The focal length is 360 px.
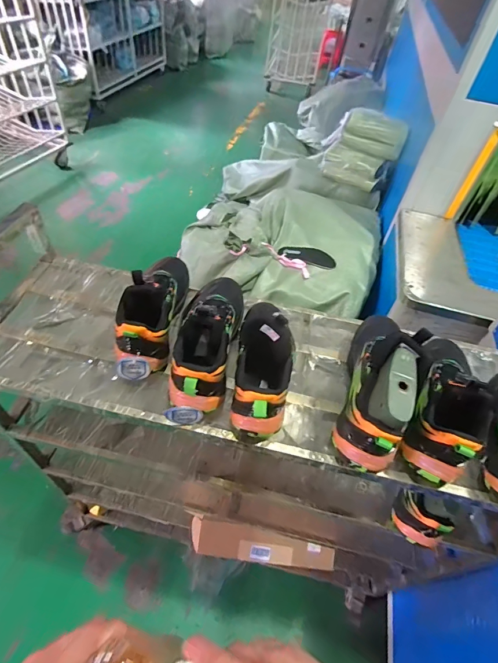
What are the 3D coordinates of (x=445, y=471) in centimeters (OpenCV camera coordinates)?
(26.9, 19.1, 50.8)

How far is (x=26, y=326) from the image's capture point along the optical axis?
64.8cm

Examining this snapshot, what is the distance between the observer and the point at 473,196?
1.24 meters

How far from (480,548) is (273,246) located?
3.406 feet

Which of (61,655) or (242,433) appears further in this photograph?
(242,433)

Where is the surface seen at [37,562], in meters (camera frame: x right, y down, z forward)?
(-0.723, 0.788, 1.256)

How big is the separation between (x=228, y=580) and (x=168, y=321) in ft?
3.63

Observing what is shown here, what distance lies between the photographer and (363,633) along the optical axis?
1.16 m

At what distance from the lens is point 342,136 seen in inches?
63.87

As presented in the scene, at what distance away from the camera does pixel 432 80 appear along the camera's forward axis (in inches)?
60.18

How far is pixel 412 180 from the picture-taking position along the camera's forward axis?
49.89 inches

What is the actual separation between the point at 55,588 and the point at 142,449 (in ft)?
2.86

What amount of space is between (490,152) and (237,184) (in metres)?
1.19

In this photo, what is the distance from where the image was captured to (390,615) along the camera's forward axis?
1.13m

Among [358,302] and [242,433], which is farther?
[358,302]

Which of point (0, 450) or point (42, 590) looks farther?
point (0, 450)

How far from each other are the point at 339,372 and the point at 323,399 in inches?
2.67

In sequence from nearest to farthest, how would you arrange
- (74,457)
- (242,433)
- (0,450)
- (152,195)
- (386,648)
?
(242,433), (74,457), (386,648), (0,450), (152,195)

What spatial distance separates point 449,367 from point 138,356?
18.57 inches

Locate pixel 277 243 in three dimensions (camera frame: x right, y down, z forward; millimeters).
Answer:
(106, -332, 1356)

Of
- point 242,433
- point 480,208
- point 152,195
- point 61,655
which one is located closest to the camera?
point 61,655

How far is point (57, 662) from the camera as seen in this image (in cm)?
28.7

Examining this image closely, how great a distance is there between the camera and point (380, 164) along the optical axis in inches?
62.19
